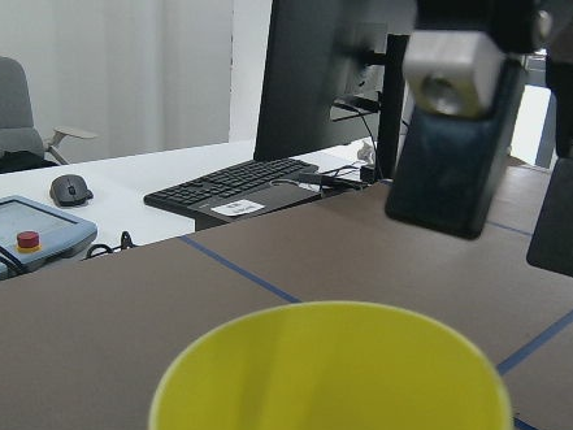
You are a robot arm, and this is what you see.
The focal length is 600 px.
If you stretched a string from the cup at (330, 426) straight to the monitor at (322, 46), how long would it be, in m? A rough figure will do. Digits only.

0.91

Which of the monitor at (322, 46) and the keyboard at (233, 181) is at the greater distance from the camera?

keyboard

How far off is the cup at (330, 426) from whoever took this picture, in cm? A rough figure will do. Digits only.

16

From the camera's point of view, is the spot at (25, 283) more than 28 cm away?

Yep.

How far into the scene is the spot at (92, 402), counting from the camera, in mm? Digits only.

435

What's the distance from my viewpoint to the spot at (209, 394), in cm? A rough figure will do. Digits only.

14

